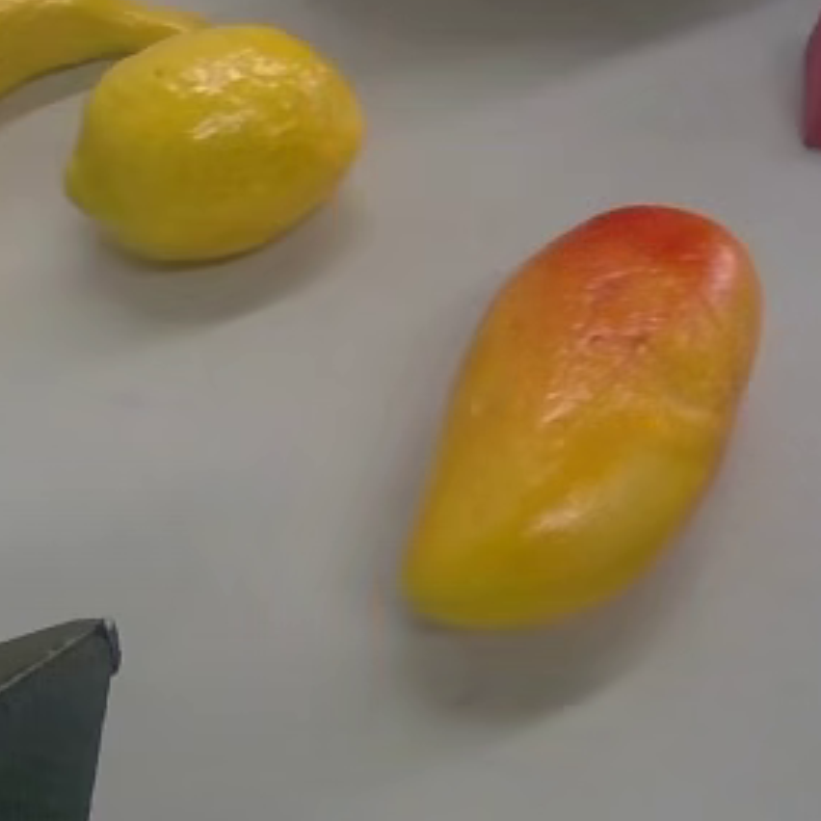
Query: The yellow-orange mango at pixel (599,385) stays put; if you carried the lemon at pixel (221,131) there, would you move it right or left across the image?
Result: Right
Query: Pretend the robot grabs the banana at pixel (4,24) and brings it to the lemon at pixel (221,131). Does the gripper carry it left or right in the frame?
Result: Right
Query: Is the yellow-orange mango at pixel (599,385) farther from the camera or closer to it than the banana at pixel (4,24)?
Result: Closer
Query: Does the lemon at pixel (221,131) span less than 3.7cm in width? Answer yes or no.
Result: No
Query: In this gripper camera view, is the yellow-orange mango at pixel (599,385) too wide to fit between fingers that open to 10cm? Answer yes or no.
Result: No
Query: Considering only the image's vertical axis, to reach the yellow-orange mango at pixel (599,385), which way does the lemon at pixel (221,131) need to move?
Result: Down
